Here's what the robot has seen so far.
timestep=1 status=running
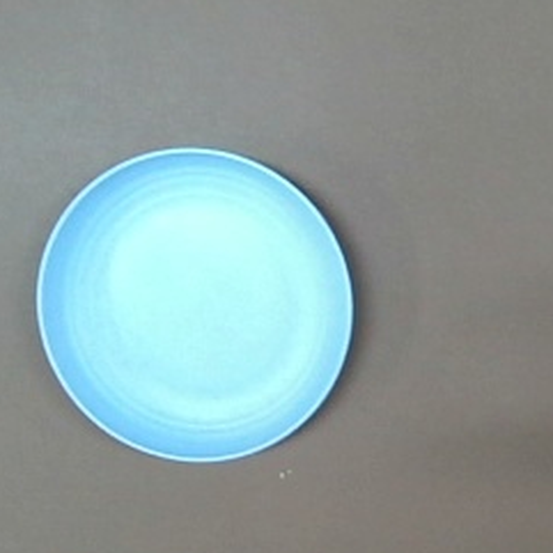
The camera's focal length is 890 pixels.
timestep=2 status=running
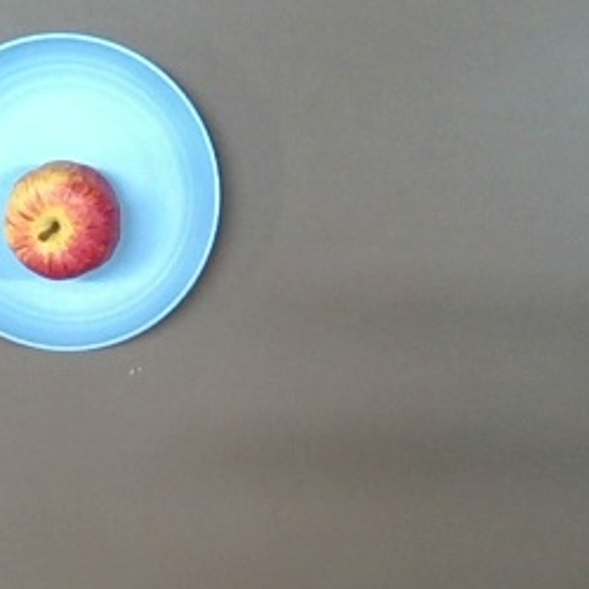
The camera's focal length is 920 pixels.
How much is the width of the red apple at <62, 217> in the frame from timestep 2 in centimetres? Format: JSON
{"value_cm": 6.8}
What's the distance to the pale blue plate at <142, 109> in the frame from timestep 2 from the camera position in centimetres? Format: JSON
{"value_cm": 58.1}
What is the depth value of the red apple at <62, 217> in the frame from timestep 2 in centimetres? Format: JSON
{"value_cm": 54.8}
